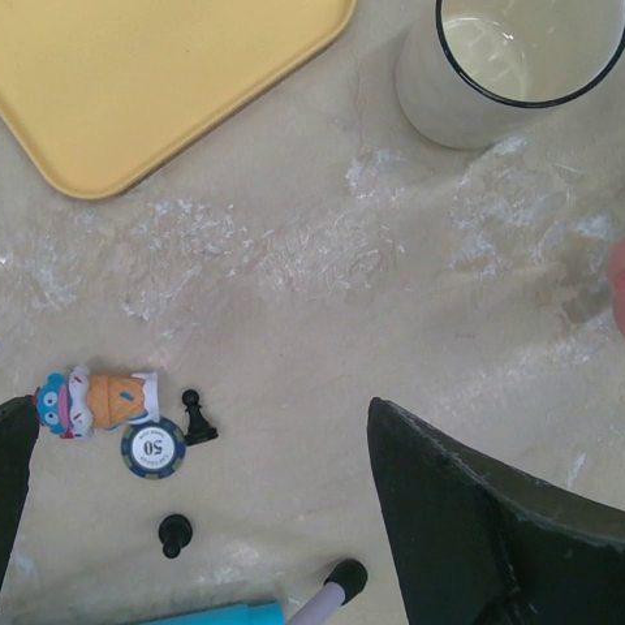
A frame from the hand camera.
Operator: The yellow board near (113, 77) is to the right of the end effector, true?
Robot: Nope
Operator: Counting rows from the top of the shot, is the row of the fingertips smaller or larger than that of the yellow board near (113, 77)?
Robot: Larger
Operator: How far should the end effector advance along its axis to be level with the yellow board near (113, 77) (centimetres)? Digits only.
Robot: 25.6
